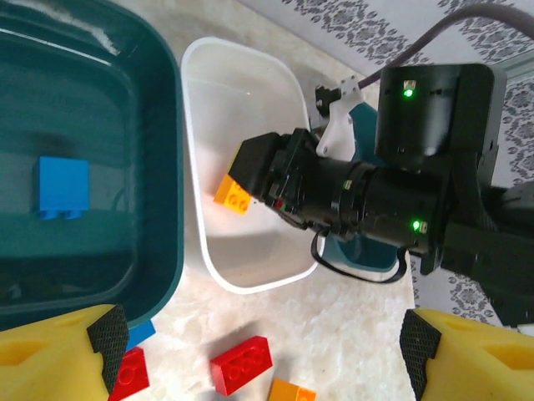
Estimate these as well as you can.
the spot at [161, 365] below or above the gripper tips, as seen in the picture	below
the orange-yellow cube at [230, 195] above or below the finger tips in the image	above
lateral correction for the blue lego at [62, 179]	left
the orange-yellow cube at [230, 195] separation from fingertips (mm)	259
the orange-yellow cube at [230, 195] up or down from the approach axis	down
